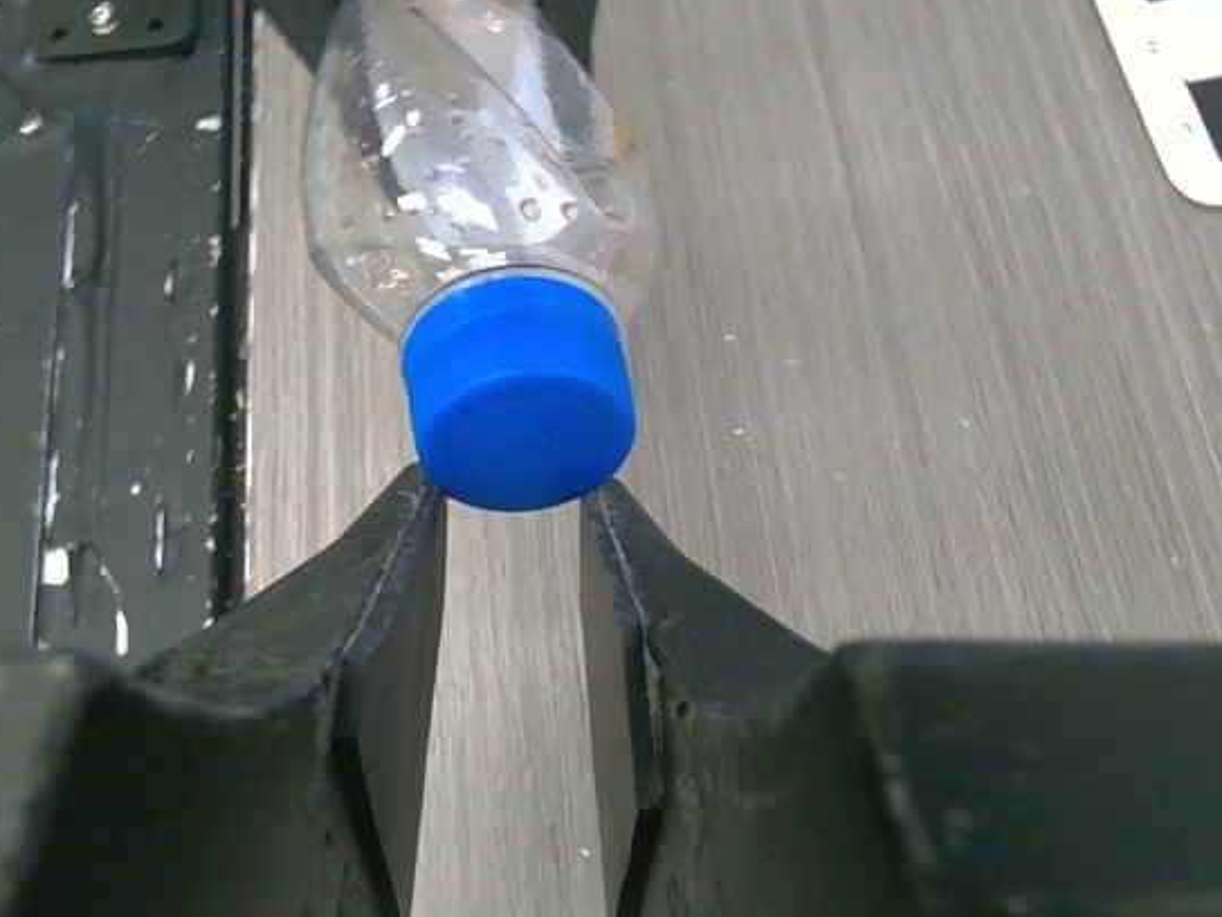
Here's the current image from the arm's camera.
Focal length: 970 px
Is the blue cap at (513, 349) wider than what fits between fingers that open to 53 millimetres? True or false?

False

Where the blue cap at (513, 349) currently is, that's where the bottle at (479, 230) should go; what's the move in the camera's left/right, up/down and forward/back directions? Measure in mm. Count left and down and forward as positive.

(-5, 17, -13)

